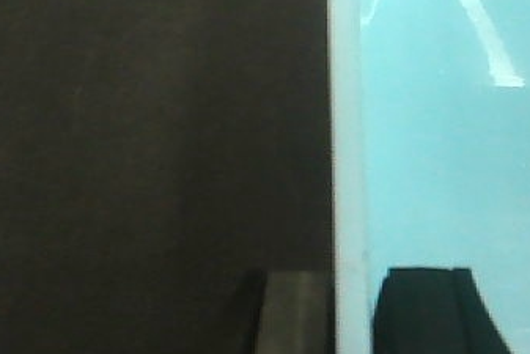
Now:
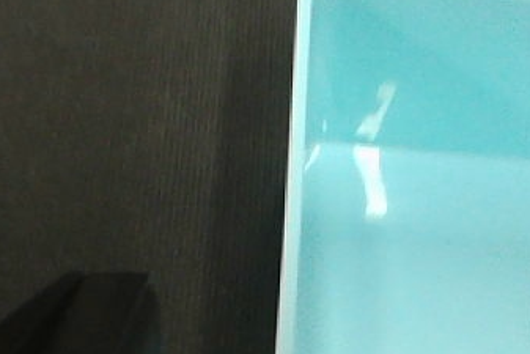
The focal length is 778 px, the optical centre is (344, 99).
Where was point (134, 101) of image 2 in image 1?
[293, 121]
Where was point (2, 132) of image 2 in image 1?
[216, 134]
